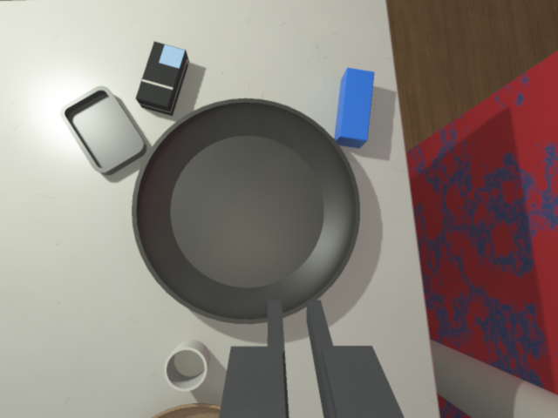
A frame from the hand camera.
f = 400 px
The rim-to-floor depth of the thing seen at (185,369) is 33 mm.
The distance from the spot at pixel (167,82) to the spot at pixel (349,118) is 172 mm.
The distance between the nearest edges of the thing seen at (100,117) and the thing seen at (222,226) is 16 mm.
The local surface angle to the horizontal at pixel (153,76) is 0 degrees.
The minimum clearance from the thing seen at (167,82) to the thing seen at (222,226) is 16 mm.
